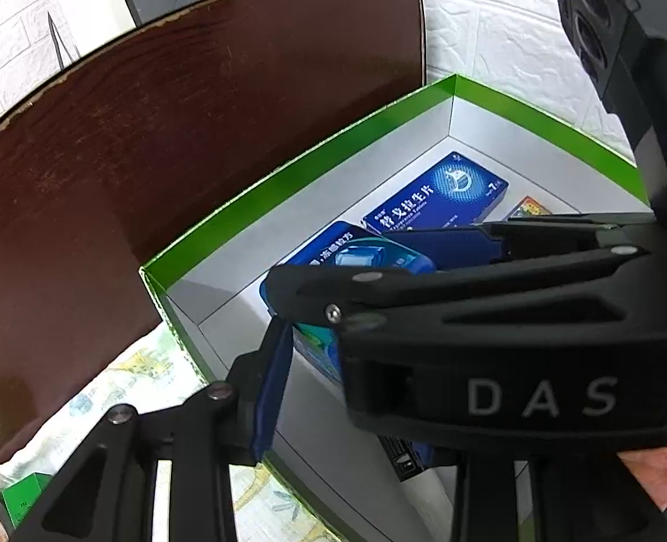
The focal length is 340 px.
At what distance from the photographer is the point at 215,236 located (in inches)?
7.00

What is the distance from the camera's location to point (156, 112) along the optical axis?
4.90 inches

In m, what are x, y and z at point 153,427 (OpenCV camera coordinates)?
(-0.044, 0.039, 0.069)

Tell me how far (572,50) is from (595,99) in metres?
0.038

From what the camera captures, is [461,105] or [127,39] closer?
[127,39]

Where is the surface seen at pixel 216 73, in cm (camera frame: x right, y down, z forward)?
(-5.6, -9.0, 13.3)

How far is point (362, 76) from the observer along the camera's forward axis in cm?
19.6

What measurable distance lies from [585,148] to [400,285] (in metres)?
0.227

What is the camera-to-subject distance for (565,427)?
0.112ft

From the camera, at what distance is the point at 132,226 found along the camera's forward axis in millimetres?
147

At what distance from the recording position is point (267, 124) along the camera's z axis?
0.171m

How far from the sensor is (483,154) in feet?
0.896

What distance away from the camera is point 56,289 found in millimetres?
130

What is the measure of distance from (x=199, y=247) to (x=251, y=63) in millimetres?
99

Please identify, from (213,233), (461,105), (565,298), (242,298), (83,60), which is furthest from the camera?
(461,105)

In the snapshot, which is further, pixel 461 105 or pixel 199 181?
pixel 461 105

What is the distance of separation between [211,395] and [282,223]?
145mm

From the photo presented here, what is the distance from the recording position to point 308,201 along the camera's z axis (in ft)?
0.700

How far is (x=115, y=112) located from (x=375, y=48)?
0.163m

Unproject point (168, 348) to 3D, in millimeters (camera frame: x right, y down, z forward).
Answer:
(-105, 52, 198)

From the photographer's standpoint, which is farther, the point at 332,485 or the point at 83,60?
the point at 332,485

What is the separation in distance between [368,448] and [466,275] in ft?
0.441

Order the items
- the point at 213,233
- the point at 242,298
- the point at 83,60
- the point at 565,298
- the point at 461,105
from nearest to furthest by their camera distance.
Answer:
the point at 565,298, the point at 83,60, the point at 213,233, the point at 242,298, the point at 461,105
